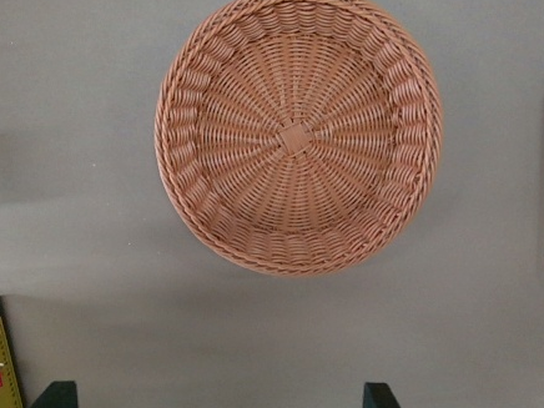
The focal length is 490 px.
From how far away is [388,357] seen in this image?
607 mm

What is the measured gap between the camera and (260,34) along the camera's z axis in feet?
1.692

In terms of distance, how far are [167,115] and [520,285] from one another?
0.462 meters

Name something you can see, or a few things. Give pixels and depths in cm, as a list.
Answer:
- empty basket [298,142]: 54.4 cm

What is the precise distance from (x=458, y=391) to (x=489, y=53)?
41.4cm

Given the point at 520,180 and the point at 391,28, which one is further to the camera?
the point at 520,180

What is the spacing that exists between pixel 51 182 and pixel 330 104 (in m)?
0.331

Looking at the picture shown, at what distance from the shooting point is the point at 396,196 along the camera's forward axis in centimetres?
53.1

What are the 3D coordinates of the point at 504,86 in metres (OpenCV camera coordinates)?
(0.257, -0.129, 0.548)

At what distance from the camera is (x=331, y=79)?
1.747 ft

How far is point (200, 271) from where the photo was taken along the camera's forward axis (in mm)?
582

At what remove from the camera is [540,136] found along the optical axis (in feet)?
1.832

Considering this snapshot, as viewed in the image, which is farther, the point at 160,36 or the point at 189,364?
the point at 189,364

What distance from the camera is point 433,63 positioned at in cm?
54.2

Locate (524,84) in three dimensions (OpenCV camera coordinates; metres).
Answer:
(0.279, -0.131, 0.548)

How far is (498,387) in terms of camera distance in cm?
61.7

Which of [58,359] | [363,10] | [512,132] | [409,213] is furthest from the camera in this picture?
[58,359]

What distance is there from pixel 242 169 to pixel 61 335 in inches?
12.33
